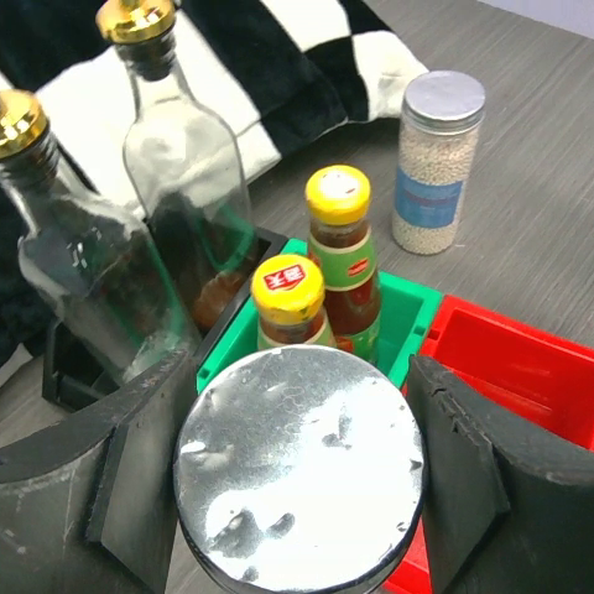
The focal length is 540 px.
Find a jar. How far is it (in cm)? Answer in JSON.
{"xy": [444, 98], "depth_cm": 37.2}
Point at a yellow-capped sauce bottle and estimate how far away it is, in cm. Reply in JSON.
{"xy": [287, 277], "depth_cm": 24.2}
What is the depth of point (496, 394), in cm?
40.0
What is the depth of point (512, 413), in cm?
9.7
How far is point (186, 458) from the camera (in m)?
0.118
